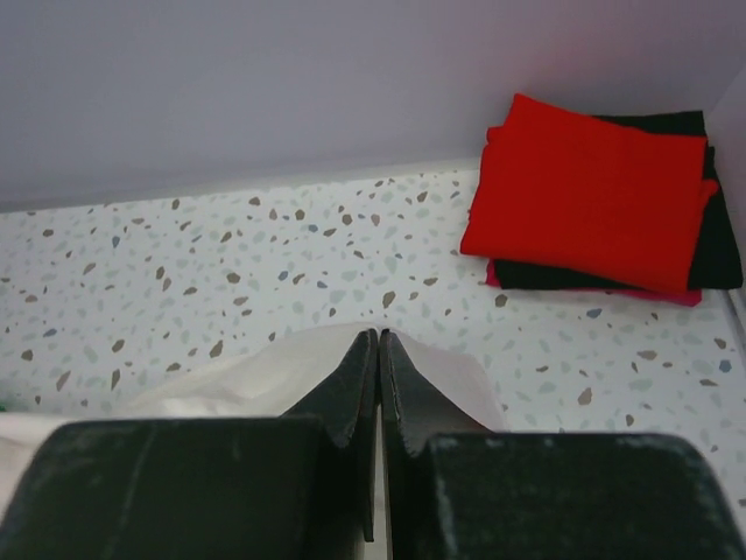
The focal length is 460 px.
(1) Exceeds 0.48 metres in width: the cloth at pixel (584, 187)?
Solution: No.
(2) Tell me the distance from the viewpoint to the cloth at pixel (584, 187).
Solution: About 52.7 centimetres.
